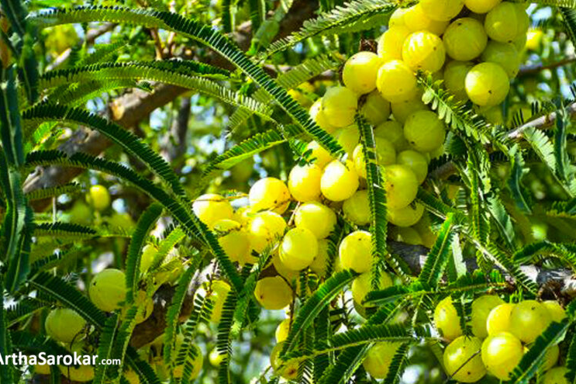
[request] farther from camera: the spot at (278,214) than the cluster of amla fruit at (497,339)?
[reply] yes
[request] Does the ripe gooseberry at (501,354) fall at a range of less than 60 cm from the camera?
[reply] no
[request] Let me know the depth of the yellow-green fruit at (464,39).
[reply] approximately 107.7 cm
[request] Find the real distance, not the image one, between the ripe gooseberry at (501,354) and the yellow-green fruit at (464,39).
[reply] approximately 23.1 cm
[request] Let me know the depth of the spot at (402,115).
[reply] approximately 111.6 cm
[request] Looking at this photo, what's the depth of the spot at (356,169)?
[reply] approximately 108.1 cm
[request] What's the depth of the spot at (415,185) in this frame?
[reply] approximately 107.6 cm
